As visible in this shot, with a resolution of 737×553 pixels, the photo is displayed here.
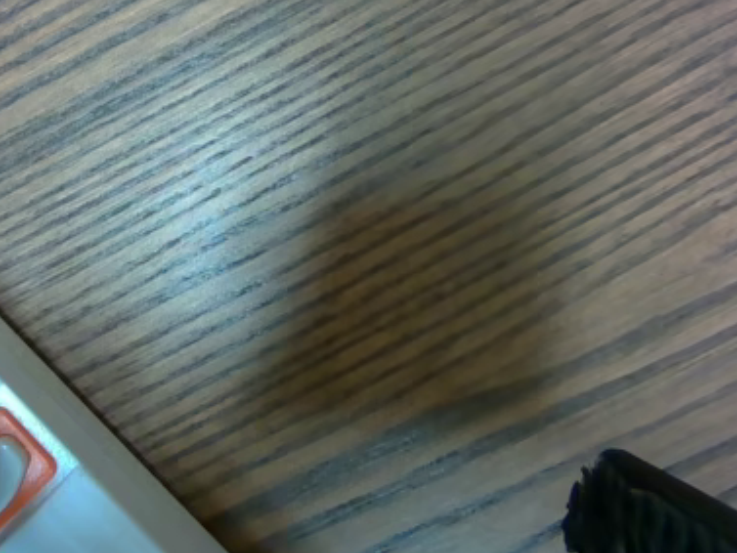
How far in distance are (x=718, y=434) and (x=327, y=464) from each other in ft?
0.240

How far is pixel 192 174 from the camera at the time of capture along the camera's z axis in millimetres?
117

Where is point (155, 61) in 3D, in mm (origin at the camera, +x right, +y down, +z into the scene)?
(-40, -41, 114)

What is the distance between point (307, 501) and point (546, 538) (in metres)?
0.046

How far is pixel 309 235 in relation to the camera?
11.9cm

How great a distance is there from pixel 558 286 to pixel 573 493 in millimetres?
38

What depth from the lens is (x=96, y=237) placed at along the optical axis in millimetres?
116

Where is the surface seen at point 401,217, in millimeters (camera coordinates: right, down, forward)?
(6, -11, 121)

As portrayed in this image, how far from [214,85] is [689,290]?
0.097 metres

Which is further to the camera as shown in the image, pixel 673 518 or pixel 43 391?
pixel 43 391

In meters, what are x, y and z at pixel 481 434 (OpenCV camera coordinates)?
(0.021, 0.030, 0.125)

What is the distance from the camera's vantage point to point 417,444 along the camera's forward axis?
0.124m

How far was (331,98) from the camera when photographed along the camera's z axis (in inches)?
4.64

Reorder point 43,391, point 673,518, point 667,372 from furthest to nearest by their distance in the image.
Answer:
point 667,372
point 43,391
point 673,518

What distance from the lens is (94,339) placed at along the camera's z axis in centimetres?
11.7

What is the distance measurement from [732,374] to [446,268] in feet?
0.185

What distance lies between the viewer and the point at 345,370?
12.2cm

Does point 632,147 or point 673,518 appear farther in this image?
point 632,147

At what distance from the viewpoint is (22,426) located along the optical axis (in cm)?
9.8

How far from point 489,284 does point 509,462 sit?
0.034 metres

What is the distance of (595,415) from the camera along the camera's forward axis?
0.127 meters

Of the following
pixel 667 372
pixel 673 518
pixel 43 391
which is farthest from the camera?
pixel 667 372

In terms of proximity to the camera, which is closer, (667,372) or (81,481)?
(81,481)
